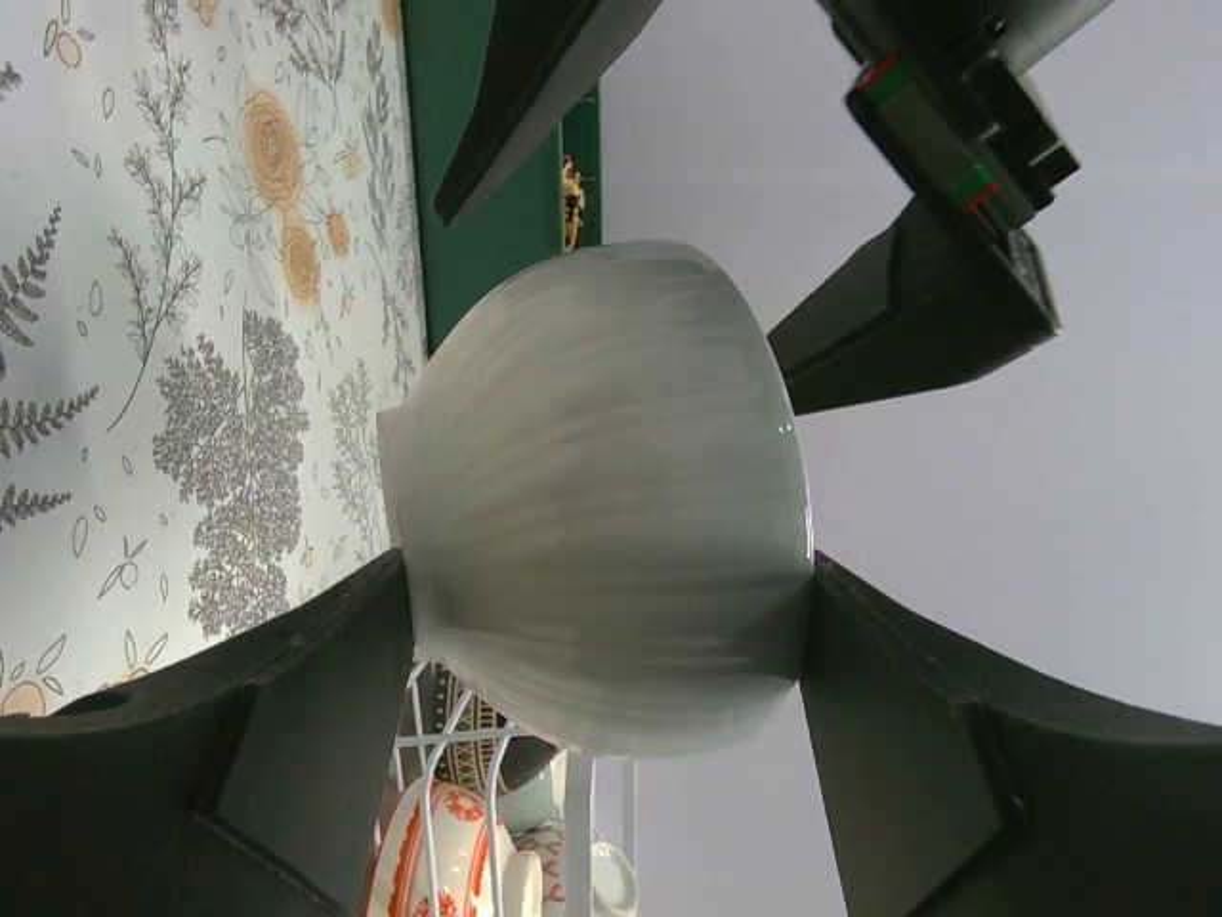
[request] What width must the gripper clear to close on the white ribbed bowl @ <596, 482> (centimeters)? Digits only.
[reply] 7.4
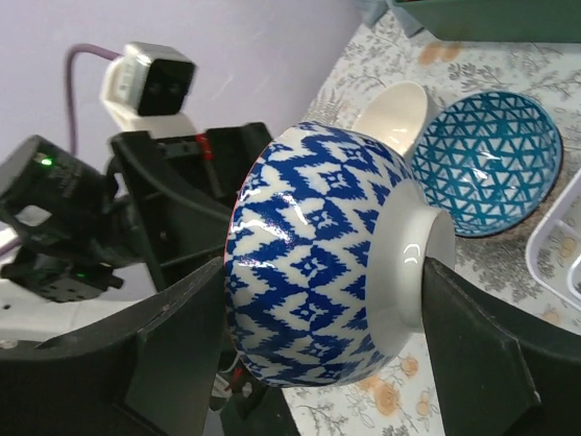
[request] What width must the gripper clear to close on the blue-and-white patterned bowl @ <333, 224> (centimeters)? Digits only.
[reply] 7.0
